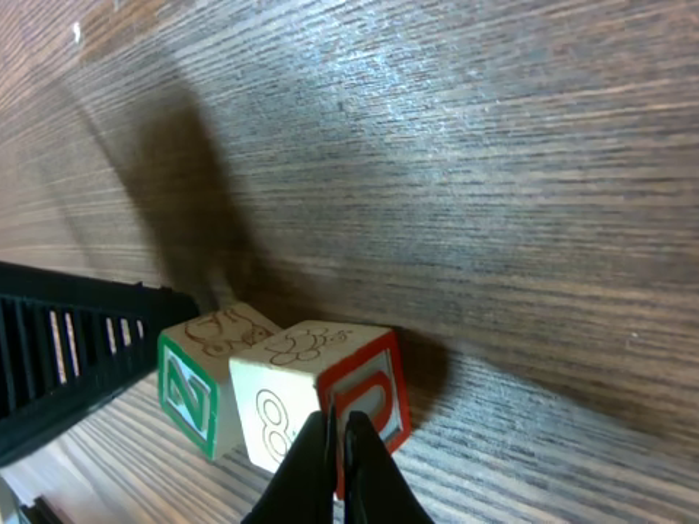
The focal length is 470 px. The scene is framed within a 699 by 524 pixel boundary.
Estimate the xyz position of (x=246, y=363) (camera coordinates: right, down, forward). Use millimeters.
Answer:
(-23, 23, 107)

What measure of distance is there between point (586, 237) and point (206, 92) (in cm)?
11.5

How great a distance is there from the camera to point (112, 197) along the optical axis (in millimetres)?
202

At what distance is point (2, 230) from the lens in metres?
0.335

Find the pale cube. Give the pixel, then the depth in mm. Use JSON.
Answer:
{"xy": [318, 392], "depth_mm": 94}

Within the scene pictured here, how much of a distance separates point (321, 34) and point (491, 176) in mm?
54

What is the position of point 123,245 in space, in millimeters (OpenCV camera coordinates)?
(-100, -7, 206)

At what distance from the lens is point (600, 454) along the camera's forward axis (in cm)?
9.0

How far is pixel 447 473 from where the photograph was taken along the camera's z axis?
115 mm

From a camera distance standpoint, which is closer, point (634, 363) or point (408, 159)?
point (634, 363)

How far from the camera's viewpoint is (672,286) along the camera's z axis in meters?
0.076

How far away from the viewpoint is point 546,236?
87mm

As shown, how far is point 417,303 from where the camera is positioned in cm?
11.0

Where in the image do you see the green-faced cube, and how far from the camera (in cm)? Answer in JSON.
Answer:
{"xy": [188, 393], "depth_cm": 12.9}

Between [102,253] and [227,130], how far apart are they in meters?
0.121

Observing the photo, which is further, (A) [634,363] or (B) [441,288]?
(B) [441,288]

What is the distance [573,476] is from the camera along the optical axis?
9.5 cm

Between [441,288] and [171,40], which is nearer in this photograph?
[441,288]
